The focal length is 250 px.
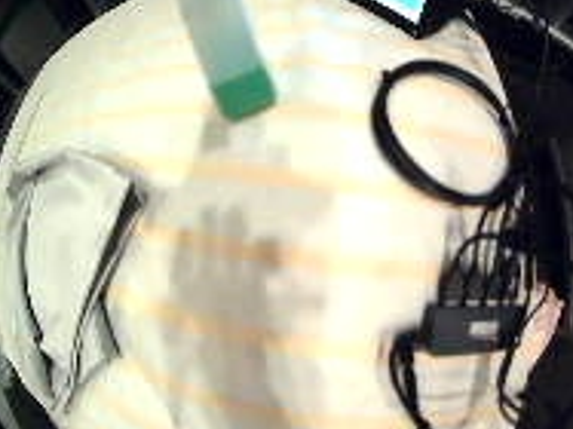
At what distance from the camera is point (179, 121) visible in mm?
230

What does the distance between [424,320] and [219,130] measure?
9.36 inches

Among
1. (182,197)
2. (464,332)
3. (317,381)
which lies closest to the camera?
(464,332)

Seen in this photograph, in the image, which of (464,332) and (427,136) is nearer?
(464,332)

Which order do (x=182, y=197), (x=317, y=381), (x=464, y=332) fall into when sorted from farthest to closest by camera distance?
(x=182, y=197) → (x=317, y=381) → (x=464, y=332)

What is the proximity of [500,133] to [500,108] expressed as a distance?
0.097 feet

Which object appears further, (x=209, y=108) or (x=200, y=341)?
(x=209, y=108)

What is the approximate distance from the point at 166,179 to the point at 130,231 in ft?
0.194

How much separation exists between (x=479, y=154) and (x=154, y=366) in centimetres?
36.4

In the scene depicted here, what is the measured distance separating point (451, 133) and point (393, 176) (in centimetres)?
8.4

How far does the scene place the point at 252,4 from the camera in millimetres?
270

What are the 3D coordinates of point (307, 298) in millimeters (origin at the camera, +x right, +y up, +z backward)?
(15, -63, -182)

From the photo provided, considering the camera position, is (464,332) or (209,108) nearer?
(464,332)

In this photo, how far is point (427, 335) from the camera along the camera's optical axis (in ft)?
0.477

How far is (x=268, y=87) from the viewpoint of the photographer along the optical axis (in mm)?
198

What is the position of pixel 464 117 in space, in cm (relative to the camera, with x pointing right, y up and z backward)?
(18.1, 10.3, -20.3)

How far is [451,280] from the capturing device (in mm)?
168

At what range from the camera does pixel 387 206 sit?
19.3cm

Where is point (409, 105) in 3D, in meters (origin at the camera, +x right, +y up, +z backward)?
(0.117, 0.108, -0.211)

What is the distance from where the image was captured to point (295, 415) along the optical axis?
159 mm

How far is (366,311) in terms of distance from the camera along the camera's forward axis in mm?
175

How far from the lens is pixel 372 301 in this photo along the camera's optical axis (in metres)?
0.176

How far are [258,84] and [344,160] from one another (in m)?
0.097
